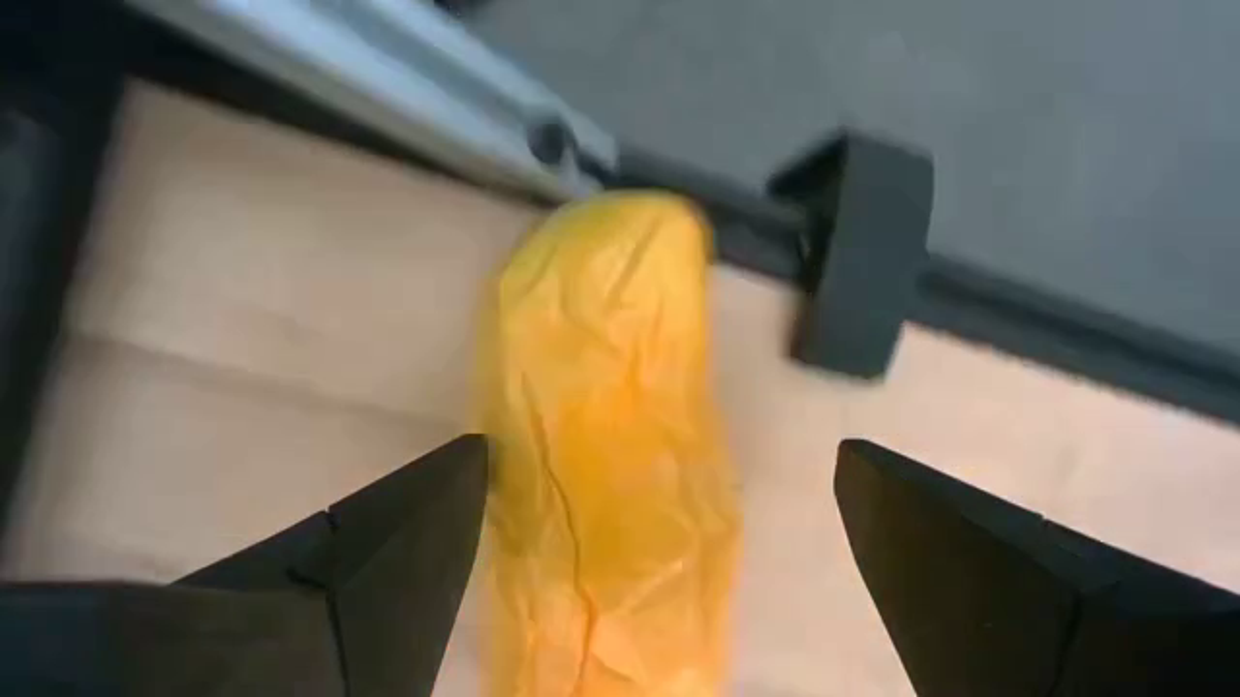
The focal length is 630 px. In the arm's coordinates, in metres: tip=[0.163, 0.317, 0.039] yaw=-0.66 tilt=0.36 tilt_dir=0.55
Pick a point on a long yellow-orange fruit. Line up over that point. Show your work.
Long yellow-orange fruit: pixel (611, 446)
Spot straight below the gripper: (674, 459)
Error right in the image ≈ -0.010 m
Error up in the image ≈ 0.002 m
Image right, in the arm's axes = (cos(yaw), sin(yaw)) = (cos(-0.66), sin(-0.66)) = (0.790, -0.613)
Image up, in the arm's axes = (-sin(yaw), cos(yaw)) = (0.613, 0.790)
Move = error right × image right + error up × image up = -0.010 × (0.790, -0.613) + 0.002 × (0.613, 0.790) = (-0.007, 0.008) m
New position = tip + move = (0.163, 0.317) + (-0.007, 0.008) = (0.156, 0.325) m
Length of the move = √((-0.007)² + 0.008²) = 0.011 m
Lined up already (within 0.02 m)? 0.011 < 0.02, so yes
